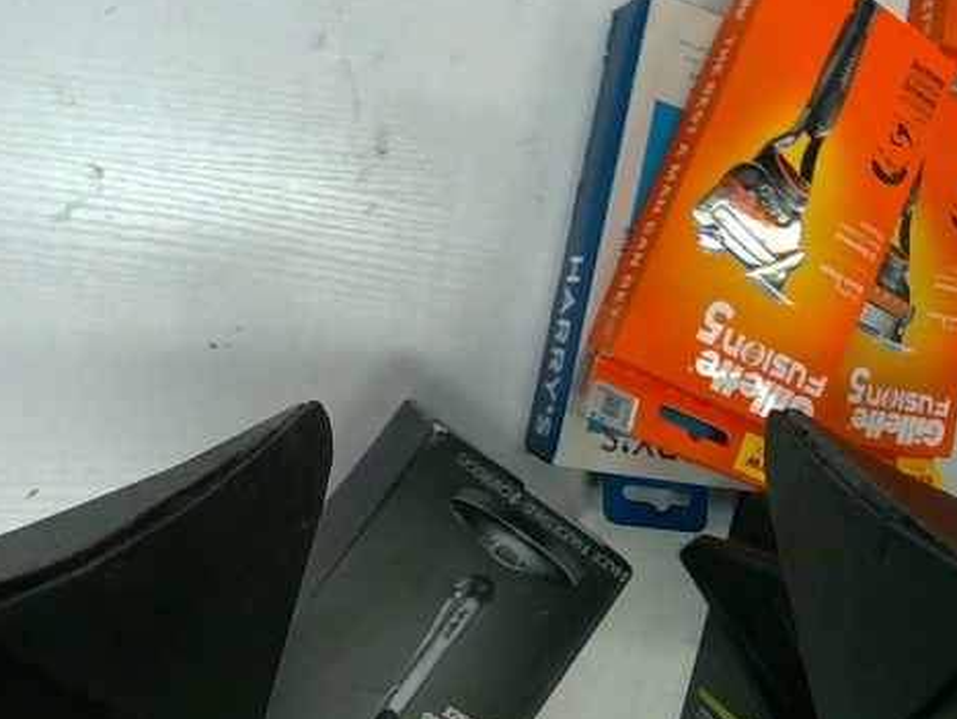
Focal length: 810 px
Q: What is the lateral distance, with direction, from the gripper tips to the orange pack at pixel (730, 313)?
A: 61 millimetres right, more or less.
Q: Would the hand remain short of the orange pack at pixel (730, 313) following a 150 millimetres forward move along its axis?
A: No
